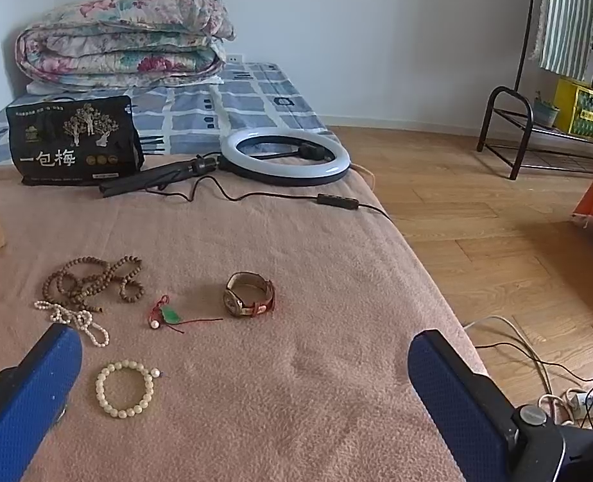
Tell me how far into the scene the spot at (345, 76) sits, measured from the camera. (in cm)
178.8 cm

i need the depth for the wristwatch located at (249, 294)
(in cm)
45.5 cm

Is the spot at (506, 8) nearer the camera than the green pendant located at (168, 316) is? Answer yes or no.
no

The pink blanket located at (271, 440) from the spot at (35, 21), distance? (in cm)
133.4 cm

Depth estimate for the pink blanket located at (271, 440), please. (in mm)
312 mm

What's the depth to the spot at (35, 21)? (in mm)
917 mm

